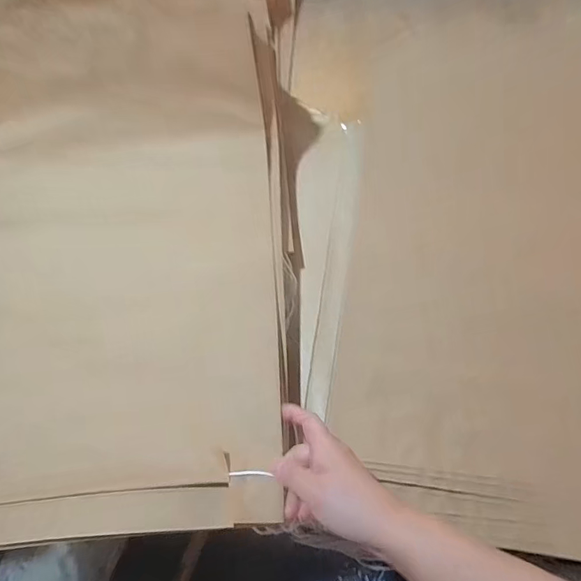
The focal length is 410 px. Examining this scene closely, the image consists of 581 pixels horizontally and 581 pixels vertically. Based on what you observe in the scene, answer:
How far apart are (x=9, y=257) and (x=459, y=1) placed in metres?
0.83

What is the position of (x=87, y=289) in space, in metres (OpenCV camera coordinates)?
(-0.236, 0.002, 0.498)

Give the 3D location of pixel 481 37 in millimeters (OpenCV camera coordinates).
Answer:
(320, -415, 728)

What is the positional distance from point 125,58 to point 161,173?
12.8cm

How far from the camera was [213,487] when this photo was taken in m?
0.35

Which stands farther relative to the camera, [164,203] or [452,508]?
[164,203]

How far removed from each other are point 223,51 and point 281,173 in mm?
148

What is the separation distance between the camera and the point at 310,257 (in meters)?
0.53

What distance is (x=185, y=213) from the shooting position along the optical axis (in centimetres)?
52.6

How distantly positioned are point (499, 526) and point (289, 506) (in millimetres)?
199

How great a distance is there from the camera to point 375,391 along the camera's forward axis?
434 millimetres

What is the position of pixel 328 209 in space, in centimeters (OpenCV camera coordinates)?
(5.2, -10.4, 56.2)

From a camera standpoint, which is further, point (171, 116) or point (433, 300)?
point (171, 116)

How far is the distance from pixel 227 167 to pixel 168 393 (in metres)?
0.29

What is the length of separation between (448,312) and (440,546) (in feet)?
0.87

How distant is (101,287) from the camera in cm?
50.1

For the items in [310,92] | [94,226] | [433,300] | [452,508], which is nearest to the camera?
[452,508]

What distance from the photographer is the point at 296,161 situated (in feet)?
2.00

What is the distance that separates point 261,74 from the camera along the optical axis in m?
0.55

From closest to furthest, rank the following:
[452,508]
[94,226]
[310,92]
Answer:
[452,508], [94,226], [310,92]

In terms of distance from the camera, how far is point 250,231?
497mm

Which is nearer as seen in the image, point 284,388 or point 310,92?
point 284,388

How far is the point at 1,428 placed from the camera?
0.42 meters
